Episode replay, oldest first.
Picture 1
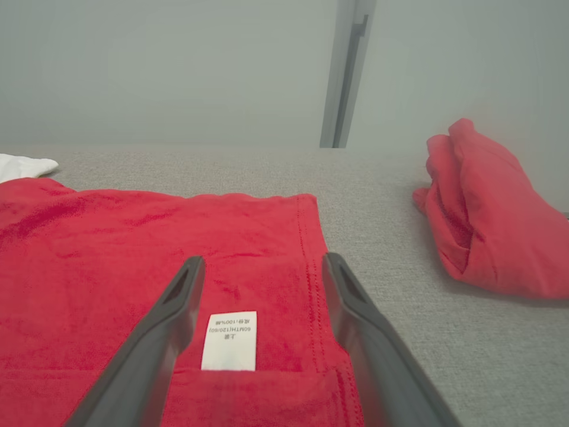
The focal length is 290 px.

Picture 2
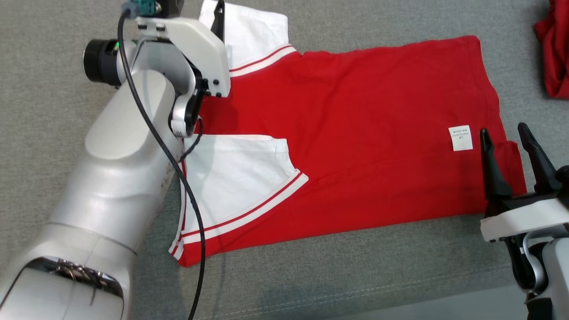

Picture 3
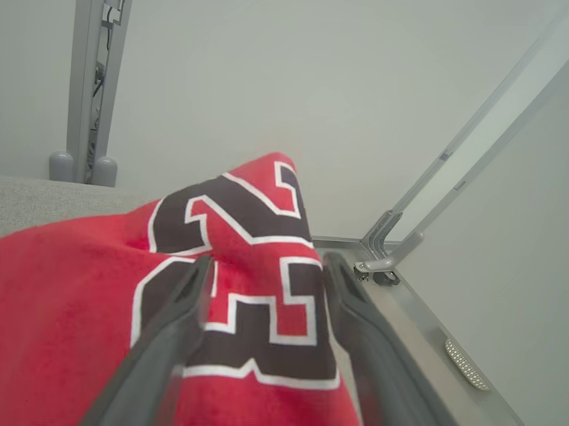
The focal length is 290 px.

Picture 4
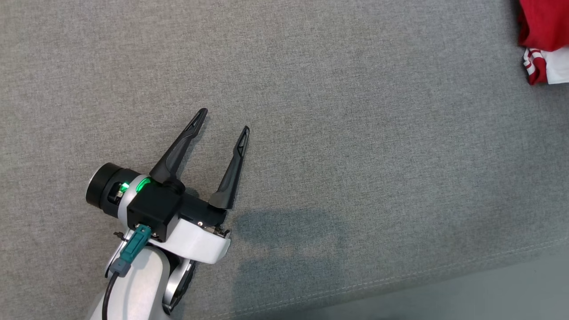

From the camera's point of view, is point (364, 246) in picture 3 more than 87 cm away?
yes
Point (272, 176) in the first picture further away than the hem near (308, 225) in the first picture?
yes
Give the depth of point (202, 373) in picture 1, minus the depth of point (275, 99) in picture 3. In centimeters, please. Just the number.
-47.8
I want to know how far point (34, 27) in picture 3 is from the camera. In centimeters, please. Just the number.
38.0
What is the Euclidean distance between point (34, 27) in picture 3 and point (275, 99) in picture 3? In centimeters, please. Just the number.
39.4
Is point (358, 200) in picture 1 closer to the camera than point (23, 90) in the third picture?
yes
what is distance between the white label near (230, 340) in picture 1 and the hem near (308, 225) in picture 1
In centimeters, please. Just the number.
11.5
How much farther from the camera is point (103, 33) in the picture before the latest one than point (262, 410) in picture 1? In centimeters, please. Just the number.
30.3
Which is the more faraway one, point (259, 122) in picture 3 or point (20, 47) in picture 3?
point (259, 122) in picture 3
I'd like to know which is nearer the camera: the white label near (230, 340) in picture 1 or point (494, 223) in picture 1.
white label near (230, 340) in picture 1
